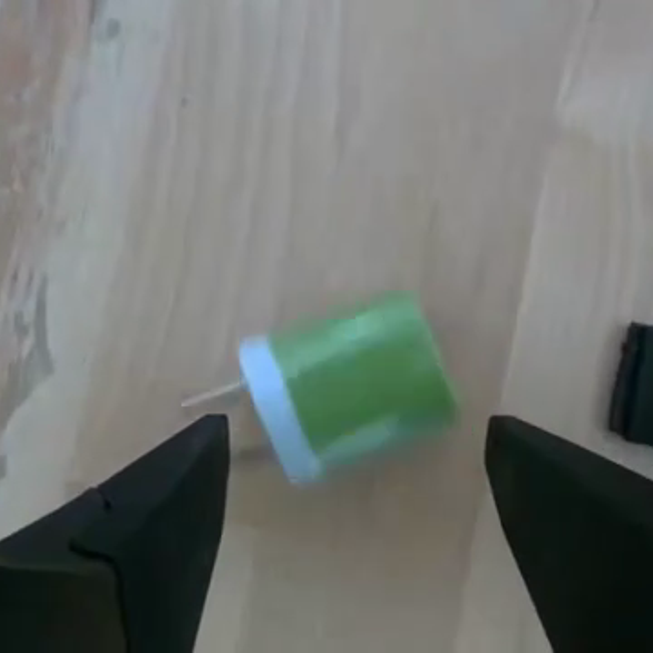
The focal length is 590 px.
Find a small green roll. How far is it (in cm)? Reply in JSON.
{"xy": [347, 383], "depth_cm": 9.9}
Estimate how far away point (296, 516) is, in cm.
12.6
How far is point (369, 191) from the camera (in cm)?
12.9
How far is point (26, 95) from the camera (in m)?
0.140
